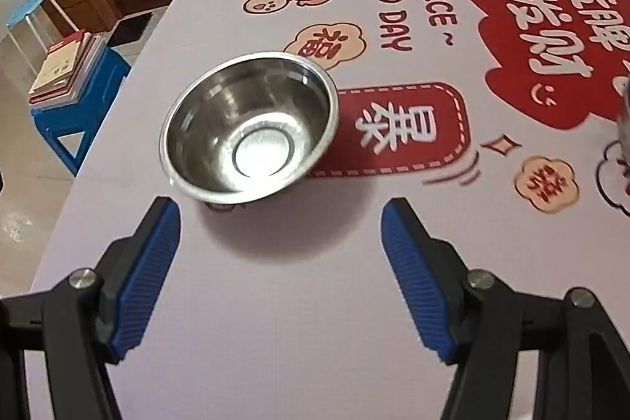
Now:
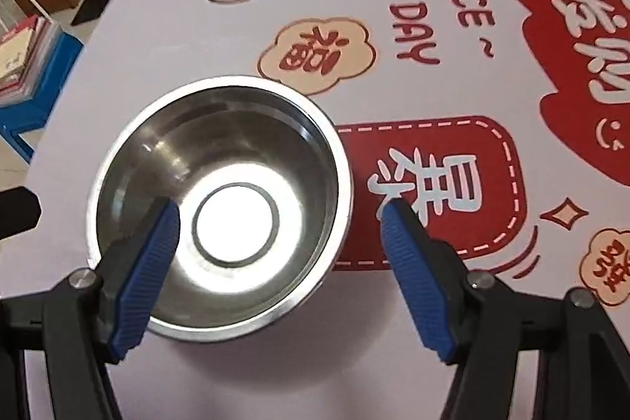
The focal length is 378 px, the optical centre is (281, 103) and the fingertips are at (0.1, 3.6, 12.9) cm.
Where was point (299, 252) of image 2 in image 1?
[303, 161]
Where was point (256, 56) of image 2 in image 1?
[281, 48]
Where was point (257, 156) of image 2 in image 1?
[279, 107]
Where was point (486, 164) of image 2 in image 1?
[440, 112]
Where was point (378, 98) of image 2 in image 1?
[365, 72]
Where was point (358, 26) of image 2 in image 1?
[355, 27]
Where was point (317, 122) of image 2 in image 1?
[322, 78]
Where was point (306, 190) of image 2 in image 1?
[311, 127]
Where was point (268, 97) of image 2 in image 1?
[287, 64]
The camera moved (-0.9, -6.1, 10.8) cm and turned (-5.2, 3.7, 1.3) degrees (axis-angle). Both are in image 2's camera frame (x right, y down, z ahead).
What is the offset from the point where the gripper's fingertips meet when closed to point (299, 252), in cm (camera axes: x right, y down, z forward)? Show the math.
Match in image 1: (303, 161)
Lens distortion: small
Without the rotation = (303, 161) rotated by (5.2, -3.7, -1.3) degrees = (279, 126)
Shift in y = 126 - 252 = -126 px
Pixels from centre = 126 - 103 = 23 px
Depth = (focal length * move down - pixels from centre * move ahead) / shift = (378 * (-6.1) - 23 * 10.8) / (-126) = (-2305.8 - 248.4) / (-126) = -2554.2 / (-126) = 20.3 cm
Right of the camera ~ 1.0 cm
Down from the camera ~ 8.4 cm
From the fingertips = (right, down, depth) - fingertips = (1.0, 8.4, 20.3) - (0.1, 3.6, 12.9) = (0.9, 4.8, 7.4) cm
Would the fingertips close on that exact spot? no
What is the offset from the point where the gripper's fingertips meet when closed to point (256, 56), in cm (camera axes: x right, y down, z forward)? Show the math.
Match in image 1: (281, 48)
Lens distortion: small
Without the rotation = (281, 48) rotated by (5.2, -3.7, -1.3) degrees = (255, 13)
Shift in y = 13 - 56 = -43 px
Pixels from centre = 13 - 103 = -90 px
Depth = (focal length * move down - pixels from centre * move ahead) / shift = (378 * (-6.1) - (-90) * 10.8) / (-43) = (-2305.8 - (-972)) / (-43) = -1333.8 / (-43) = 31.0 cm
Right of the camera = (x - centre x) * depth / focal length = (256 - 281) * 31.0 / 378 = -2.1 cm
Down from the camera = (y - centre y) * depth / focal length = (56 - 103) * 31.0 / 378 = -3.9 cm
From the fingertips = (right, down, depth) - fingertips = (-2.1, -3.9, 31.0) - (0.1, 3.6, 12.9) = (-2.2, -7.5, 18.1) cm
Would the fingertips close on that exact spot? no
